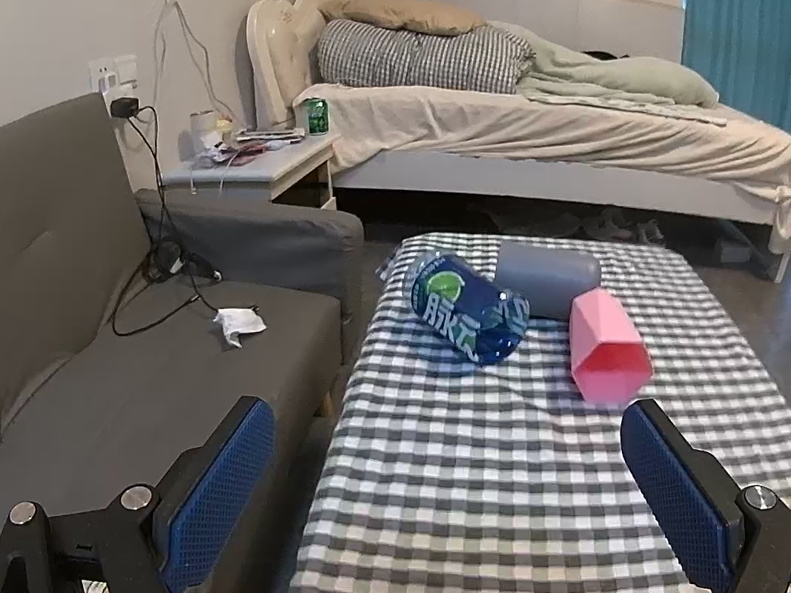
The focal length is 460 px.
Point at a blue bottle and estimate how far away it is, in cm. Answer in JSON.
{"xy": [482, 319], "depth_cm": 36.1}
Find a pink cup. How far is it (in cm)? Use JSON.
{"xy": [609, 356], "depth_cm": 33.4}
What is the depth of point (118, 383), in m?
0.604
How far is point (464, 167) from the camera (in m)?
1.530
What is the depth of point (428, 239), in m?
0.620
